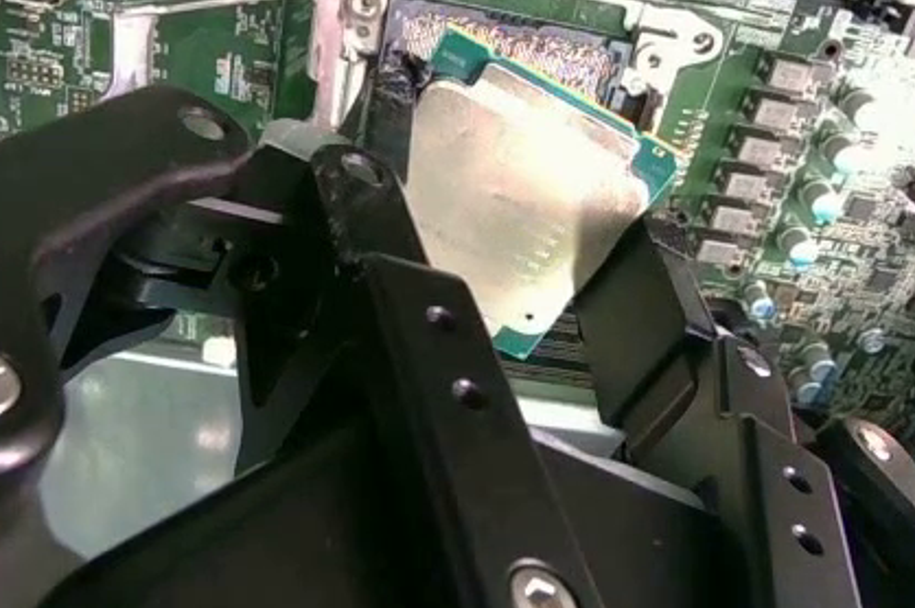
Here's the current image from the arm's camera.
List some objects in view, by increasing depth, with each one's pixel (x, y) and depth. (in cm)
- silver capacitor: [861, 108], 21.1 cm
- silver capacitor: [841, 152], 21.7 cm
- silver capacitor: [797, 243], 23.2 cm
- silver capacitor: [756, 298], 24.3 cm
- silver capacitor: [815, 359], 25.6 cm
- silver capacitor: [804, 388], 25.9 cm

